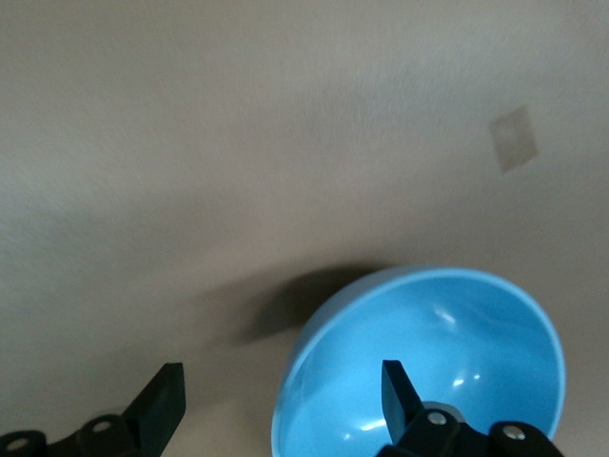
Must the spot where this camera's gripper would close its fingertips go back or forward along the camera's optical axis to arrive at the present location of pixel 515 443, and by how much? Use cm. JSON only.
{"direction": "back", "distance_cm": 7.1}

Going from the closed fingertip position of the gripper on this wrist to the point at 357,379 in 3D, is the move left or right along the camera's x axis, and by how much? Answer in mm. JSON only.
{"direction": "right", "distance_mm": 37}

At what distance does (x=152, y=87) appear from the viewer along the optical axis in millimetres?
161

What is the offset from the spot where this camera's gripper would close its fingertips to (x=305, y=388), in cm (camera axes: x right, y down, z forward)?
(1.0, 1.7, 2.2)

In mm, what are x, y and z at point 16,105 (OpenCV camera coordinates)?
(-121, -53, 153)

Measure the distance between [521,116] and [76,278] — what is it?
239 mm

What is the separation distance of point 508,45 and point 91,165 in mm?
211

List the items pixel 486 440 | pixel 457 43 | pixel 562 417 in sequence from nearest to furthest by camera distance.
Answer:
pixel 486 440, pixel 457 43, pixel 562 417

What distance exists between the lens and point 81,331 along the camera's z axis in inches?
6.90

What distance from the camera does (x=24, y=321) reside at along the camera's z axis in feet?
0.56

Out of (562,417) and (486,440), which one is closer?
(486,440)

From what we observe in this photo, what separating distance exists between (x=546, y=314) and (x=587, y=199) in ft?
0.24

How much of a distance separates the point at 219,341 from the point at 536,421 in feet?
0.53

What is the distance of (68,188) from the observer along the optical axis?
16.3cm

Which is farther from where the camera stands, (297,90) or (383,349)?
(383,349)

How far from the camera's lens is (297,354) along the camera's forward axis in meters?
0.14

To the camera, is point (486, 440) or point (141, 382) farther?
point (141, 382)

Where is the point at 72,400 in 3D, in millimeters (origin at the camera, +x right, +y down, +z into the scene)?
(-116, 83, 181)

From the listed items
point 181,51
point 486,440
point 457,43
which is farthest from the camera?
point 457,43

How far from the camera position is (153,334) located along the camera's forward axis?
0.18m

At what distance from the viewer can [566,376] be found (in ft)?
0.78

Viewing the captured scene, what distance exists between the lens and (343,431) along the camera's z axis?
193 mm

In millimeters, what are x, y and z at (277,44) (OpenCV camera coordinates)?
(-14, -86, 167)

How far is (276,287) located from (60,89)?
0.426ft

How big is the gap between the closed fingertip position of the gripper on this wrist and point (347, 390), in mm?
49

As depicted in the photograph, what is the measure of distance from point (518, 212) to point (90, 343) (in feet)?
0.77

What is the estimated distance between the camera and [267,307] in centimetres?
19.0
